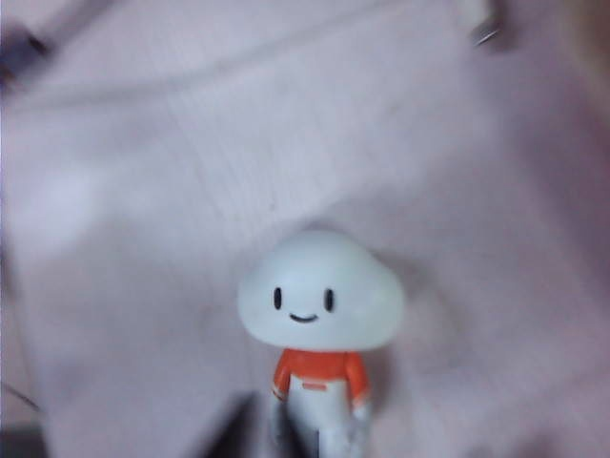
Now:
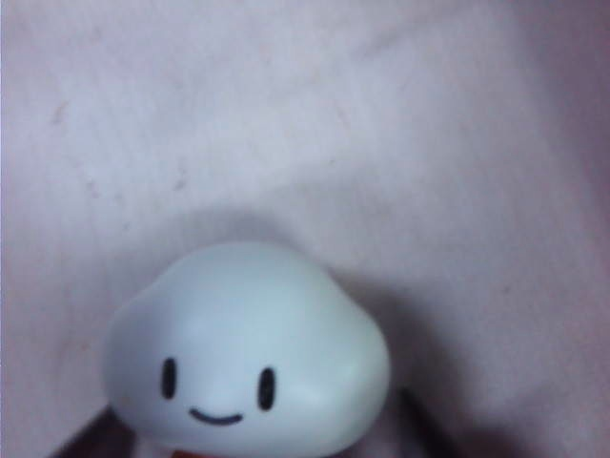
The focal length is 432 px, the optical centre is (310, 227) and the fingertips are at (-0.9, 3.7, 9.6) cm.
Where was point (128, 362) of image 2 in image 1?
[256, 293]
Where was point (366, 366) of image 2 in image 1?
[388, 294]
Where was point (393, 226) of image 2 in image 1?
[407, 220]
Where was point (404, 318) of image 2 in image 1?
[419, 277]
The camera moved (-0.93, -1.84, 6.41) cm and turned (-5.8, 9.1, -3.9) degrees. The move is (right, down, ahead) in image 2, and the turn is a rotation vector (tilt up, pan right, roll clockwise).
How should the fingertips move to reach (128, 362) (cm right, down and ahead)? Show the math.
In image 1: (256, 293)
Lens distortion: small
Without the rotation = (256, 293) rotated by (5.8, -9.1, 3.9) degrees = (182, 244)
Parallax in y = 244 - 362 = -118 px
Pixels from centre = 244 - 227 = 17 px
Depth = (focal length × move down - pixels from centre × move ahead) / parallax = (432 × (-1.84) - 17 × 6.41) / (-118) = (-794.88 - 108.97) / (-118) = -903.85 / (-118) = 7.7 cm
Right of the camera = (x - centre x) × depth / focal length = (128 - 310) × 7.7 / 432 = -3.2 cm
Down from the camera = (y - centre y) × depth / focal length = (362 - 227) × 7.7 / 432 = 2.4 cm
Offset = (right, down, depth) - fingertips = (-3.2, 2.4, 7.7) - (-0.9, 3.7, 9.6) = (-2.3, -1.3, -1.9) cm
Would closing now pinch that exact spot? no
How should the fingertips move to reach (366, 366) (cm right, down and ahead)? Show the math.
In image 1: (388, 294)
Lens distortion: small
Without the rotation = (388, 294) rotated by (5.8, -9.1, 3.9) degrees = (315, 252)
Parallax in y = 252 - 366 = -114 px
Pixels from centre = 252 - 227 = 25 px
Depth = (focal length × move down - pixels from centre × move ahead) / parallax = (432 × (-1.84) - 25 × 6.41) / (-114) = (-794.88 - 160.25) / (-114) = -955.13 / (-114) = 8.4 cm
Right of the camera = (x - centre x) × depth / focal length = (366 - 310) × 8.4 / 432 = 1.1 cm
Down from the camera = (y - centre y) × depth / focal length = (366 - 227) × 8.4 / 432 = 2.7 cm
Offset = (right, down, depth) - fingertips = (1.1, 2.7, 8.4) - (-0.9, 3.7, 9.6) = (2.0, -1.0, -1.2) cm
Would closing now pinch that exact spot? maybe
